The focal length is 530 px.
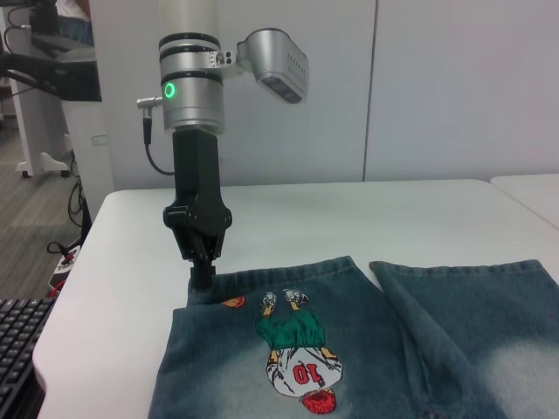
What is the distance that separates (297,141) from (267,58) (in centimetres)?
36.2

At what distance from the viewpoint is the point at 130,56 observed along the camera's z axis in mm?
720

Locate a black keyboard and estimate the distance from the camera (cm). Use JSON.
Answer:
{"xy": [17, 350], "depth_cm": 63.6}

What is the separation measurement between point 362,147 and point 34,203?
1.760 meters

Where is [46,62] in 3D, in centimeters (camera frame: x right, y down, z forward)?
(-55.0, -34.3, 123.4)

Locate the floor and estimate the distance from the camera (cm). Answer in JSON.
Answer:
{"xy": [26, 223], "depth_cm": 199.0}

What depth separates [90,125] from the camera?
1.295 m

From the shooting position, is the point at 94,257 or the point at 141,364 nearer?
the point at 141,364

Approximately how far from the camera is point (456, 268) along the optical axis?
56.8 cm

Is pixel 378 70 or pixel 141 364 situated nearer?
pixel 141 364

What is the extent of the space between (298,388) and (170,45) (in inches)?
12.02

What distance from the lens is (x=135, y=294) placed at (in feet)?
1.688

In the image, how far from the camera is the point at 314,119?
78.4cm

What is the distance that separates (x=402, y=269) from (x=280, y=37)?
0.270 m

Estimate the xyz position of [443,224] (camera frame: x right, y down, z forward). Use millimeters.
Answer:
(202, 18, 679)

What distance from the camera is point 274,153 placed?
0.803 m

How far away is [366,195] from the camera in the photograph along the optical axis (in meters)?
0.767

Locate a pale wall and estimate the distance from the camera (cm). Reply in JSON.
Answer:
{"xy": [437, 86], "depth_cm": 78.1}

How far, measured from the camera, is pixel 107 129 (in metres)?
0.763

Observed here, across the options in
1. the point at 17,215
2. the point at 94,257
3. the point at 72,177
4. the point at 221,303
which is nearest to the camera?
the point at 221,303
